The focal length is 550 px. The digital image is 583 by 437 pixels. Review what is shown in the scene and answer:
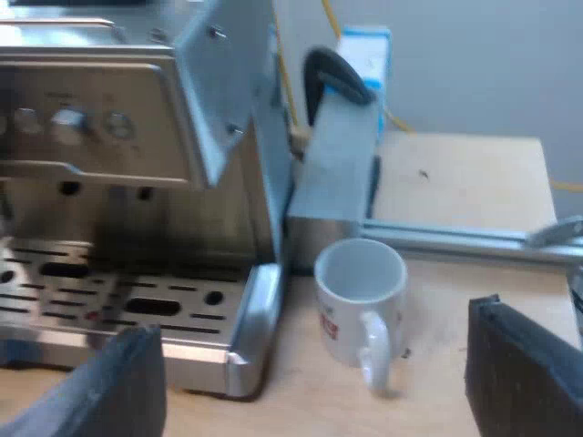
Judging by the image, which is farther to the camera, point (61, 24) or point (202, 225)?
point (202, 225)

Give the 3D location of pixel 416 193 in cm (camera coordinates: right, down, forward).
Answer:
(15.3, -4.6, 72.9)

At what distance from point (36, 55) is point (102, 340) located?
268mm

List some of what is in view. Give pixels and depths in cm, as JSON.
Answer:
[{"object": "drip tray", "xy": [260, 309], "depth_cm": 52.5}, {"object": "mug", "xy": [360, 291], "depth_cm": 55.7}]

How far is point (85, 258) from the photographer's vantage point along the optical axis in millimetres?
589

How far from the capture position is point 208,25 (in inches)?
14.62

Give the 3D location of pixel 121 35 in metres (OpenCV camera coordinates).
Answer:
(-0.108, -0.117, 0.339)

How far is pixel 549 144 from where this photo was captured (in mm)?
1292

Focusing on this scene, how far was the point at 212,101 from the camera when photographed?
14.88 inches

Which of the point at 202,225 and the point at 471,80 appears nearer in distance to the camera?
the point at 202,225

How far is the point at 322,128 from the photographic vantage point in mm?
713

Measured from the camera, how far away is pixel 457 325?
0.564 meters

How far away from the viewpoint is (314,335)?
0.564 metres

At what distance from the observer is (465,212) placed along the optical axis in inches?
27.33

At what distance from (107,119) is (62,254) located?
291mm

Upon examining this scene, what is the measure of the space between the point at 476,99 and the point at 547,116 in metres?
0.159

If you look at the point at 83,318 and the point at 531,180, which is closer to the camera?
the point at 83,318

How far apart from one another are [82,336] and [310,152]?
0.327 m
